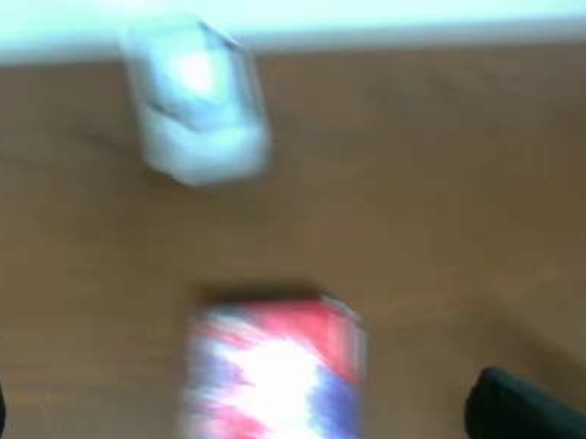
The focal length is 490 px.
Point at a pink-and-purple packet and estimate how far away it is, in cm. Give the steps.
Position in the image: (280, 348)
Opposite edges: (185, 398), (356, 390)
Span in pixels = sqrt((356 - 185)**2 + (398 - 390)**2) = 171 px
True span ~ 14.0 cm
Depth = focal length * true span / span in pixels = 490 * 14.0 / 171 = 40.1 cm
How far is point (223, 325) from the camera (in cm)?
37.8
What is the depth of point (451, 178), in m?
0.539
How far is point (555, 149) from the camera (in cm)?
58.2
